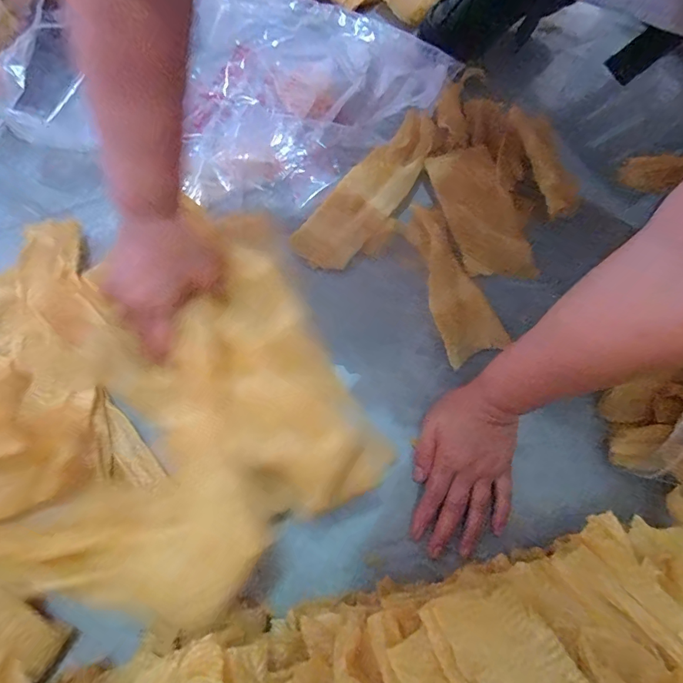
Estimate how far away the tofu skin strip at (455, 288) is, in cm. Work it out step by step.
Edge pixels: (412, 204), (480, 352)
Actual span ≈ 19.2 cm
Apparent span = sqrt((480 - 412)^2 + (352 - 204)^2) = 163 px
Focal length ≈ 400 px
Depth = focal length * actual span / apparent span = 400 * 19.2 / 163 = 47.1 cm
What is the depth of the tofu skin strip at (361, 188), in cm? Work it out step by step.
Edge pixels: (434, 125), (309, 266)
Actual span ≈ 23.4 cm
Apparent span = sqrt((434 - 309)^2 + (266 - 125)^2) = 188 px
Depth = focal length * actual span / apparent span = 400 * 23.4 / 188 = 49.8 cm
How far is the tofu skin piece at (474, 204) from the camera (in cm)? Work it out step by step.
Edge pixels: (459, 149), (512, 277)
Actual span ≈ 17.2 cm
Apparent span = sqrt((512 - 459)^2 + (277 - 149)^2) = 139 px
Depth = focal length * actual span / apparent span = 400 * 17.2 / 139 = 49.5 cm
